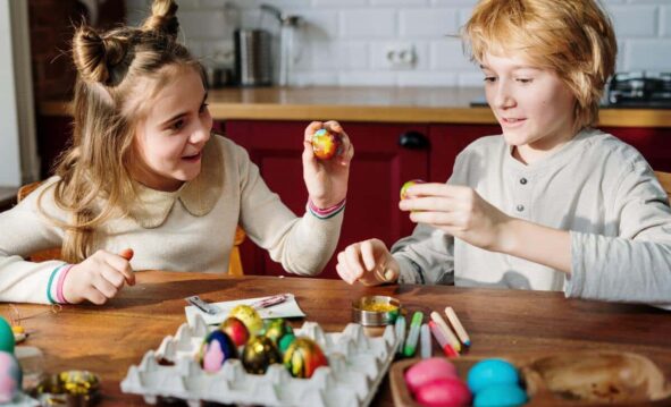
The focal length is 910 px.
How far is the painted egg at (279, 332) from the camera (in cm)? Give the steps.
Edges: (266, 337), (287, 321)
Real size ≈ 3.5 cm
Size in pixels = √((287 − 266)² + (337 − 321)²) = 26 px
Depth = focal length × real size ÷ size in pixels = 910 × 3.5 ÷ 26 = 122.5 cm
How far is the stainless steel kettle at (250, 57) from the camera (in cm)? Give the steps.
Edges: (251, 28), (253, 86)
Real size ≈ 23.8 cm
Size in pixels = √((253 − 251)² + (86 − 28)²) = 58 px
Depth = focal length × real size ÷ size in pixels = 910 × 23.8 ÷ 58 = 373.4 cm
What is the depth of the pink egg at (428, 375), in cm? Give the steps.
Edges: (405, 380), (453, 364)
Real size ≈ 6.0 cm
Size in pixels = √((453 − 405)² + (380 − 364)²) = 51 px
Depth = focal length × real size ÷ size in pixels = 910 × 6.0 ÷ 51 = 107.1 cm
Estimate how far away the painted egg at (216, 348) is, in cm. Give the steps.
Edges: (200, 364), (232, 340)
Real size ≈ 5.0 cm
Size in pixels = √((232 − 200)² + (364 − 340)²) = 40 px
Depth = focal length × real size ÷ size in pixels = 910 × 5.0 ÷ 40 = 113.8 cm
